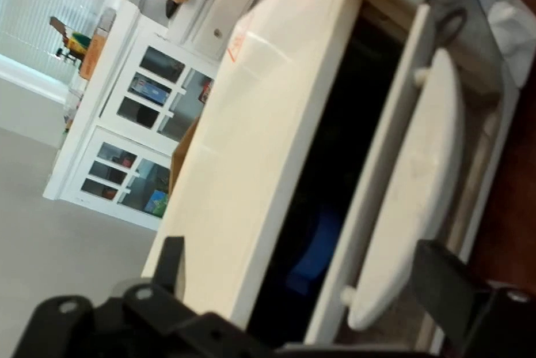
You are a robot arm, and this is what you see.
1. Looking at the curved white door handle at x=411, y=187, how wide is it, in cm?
I'd put it at 2.8 centimeters.
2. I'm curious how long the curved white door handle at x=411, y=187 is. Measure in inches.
Around 4.7 inches, longest side.
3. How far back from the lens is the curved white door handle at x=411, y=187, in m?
It's roughly 0.188 meters from the lens.
